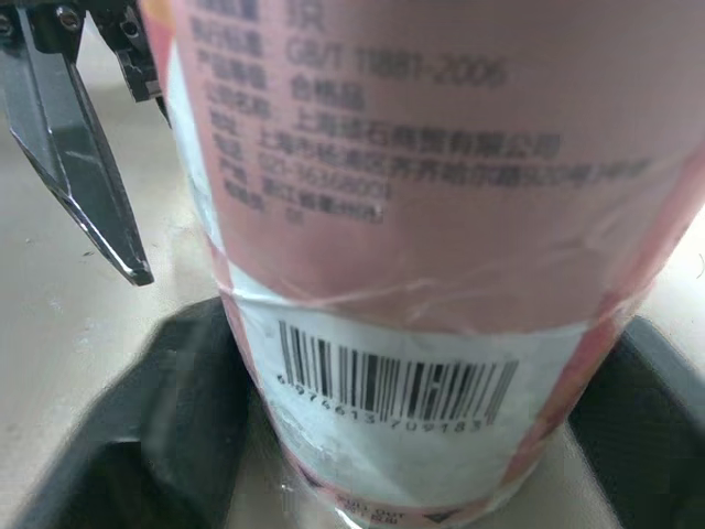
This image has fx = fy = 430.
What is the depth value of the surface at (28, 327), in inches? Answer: 4.2
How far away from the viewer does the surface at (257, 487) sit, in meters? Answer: 0.076
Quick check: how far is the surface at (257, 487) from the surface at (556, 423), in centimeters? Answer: 5.2
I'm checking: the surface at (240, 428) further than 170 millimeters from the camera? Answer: no
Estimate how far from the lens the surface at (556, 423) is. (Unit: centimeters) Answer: 6.4
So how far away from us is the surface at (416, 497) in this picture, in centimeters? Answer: 6.3
